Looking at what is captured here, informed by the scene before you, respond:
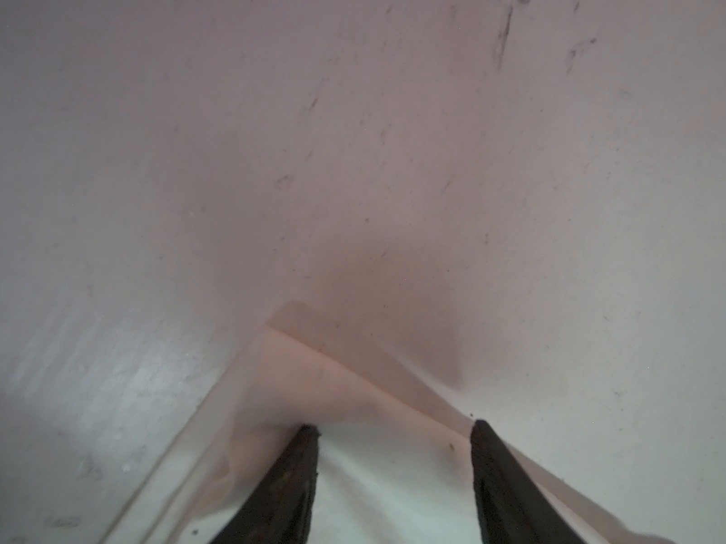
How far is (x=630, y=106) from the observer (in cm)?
9.7

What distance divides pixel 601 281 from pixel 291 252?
112 millimetres

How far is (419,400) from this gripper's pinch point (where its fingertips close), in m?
0.018

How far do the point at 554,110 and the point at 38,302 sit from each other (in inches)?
6.07

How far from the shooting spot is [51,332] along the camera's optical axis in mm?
86

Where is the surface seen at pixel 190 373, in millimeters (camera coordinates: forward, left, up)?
(93, 49, -27)

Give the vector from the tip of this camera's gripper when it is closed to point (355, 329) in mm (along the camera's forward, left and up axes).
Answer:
(4, 11, 33)

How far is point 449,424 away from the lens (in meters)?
0.109

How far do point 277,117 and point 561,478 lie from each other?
0.165 m

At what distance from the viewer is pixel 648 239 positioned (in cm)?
10.7

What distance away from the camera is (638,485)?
0.129 metres

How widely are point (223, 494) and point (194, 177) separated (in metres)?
0.090

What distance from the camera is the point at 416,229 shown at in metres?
0.095

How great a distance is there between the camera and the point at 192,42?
79 millimetres

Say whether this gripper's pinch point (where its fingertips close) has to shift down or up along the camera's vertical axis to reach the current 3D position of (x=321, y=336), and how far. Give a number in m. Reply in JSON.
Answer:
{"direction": "up", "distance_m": 0.031}

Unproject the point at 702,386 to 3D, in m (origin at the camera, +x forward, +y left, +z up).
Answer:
(0.125, -0.155, -0.049)

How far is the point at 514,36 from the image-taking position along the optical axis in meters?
0.089

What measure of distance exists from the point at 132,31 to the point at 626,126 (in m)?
0.149

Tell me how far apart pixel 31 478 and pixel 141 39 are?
11.0cm

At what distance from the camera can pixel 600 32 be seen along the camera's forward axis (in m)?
0.092

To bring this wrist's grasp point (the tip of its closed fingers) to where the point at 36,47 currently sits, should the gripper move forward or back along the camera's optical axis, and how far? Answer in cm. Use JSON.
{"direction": "back", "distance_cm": 1.9}

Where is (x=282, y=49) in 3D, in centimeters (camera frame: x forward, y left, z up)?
(8.1, 2.1, 5.4)
